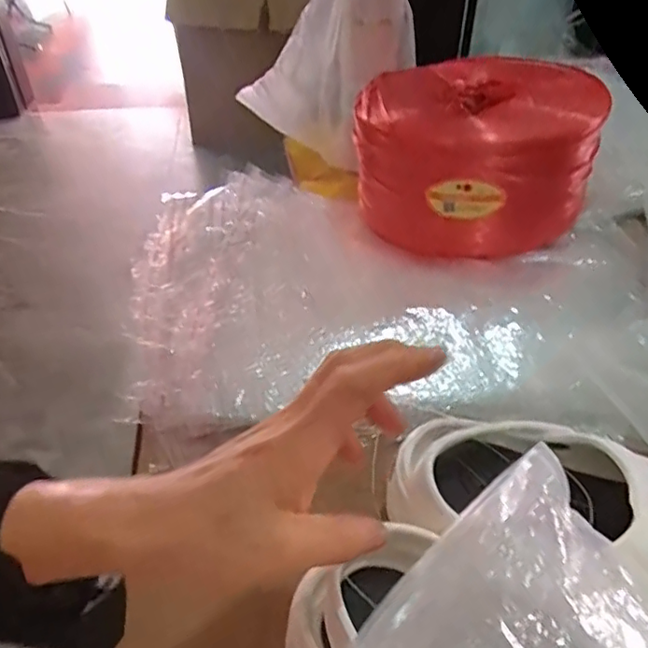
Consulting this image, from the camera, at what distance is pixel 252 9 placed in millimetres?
2132

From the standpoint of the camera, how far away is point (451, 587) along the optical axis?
0.760 feet

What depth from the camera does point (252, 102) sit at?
775 millimetres

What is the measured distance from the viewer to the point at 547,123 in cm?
55.7

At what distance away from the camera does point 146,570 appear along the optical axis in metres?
0.247

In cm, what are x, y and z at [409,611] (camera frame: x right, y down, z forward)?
(3.4, 11.6, 23.5)

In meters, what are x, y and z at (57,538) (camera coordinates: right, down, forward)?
(-0.113, 0.091, 0.247)

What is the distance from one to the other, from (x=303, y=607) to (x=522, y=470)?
0.136 meters

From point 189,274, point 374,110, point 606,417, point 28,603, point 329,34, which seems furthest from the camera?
point 329,34

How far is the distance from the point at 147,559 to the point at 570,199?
574mm

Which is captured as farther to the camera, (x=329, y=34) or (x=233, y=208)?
(x=329, y=34)

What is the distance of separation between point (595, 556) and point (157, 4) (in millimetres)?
2583

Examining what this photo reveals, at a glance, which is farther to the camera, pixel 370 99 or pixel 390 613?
pixel 370 99

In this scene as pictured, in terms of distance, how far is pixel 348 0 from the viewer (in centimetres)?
70.6

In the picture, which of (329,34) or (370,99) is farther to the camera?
(329,34)

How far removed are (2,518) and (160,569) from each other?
0.074 meters

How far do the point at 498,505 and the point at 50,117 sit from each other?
79.03 inches

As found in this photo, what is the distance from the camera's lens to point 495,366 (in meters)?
0.469

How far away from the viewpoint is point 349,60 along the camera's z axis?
0.744 metres

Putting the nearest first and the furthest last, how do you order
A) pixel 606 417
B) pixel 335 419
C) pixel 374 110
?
pixel 335 419, pixel 606 417, pixel 374 110

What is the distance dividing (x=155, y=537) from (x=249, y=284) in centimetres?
31.3

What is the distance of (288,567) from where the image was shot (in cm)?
23.9

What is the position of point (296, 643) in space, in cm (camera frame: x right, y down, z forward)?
(-1.5, 16.8, 30.7)
